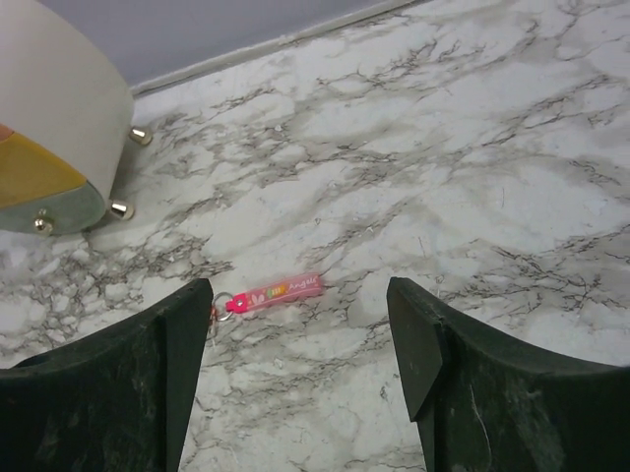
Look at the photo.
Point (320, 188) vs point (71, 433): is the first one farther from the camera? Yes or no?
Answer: Yes.
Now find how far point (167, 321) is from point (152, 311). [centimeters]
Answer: I'd say 0.6 centimeters.
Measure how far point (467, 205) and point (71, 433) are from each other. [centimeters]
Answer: 34.6 centimeters or so.
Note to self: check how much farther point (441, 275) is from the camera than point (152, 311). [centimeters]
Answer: About 22.9 centimeters.
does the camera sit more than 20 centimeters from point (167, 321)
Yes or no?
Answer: No.
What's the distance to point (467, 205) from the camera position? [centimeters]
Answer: It's 35.3 centimeters away.
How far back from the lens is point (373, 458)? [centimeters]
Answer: 29.6 centimeters from the camera.
